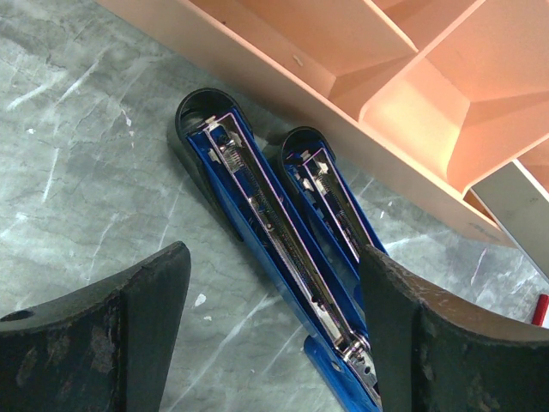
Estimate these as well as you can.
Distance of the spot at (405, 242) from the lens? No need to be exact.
~23 centimeters
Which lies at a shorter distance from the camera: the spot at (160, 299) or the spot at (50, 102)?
The spot at (160, 299)
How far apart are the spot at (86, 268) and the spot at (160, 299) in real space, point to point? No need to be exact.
~5 centimeters
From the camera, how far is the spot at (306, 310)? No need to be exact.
~17 centimeters
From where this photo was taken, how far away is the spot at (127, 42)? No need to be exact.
~15 centimeters
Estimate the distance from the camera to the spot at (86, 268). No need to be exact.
~15 centimeters
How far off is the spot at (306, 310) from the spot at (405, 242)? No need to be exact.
~9 centimeters
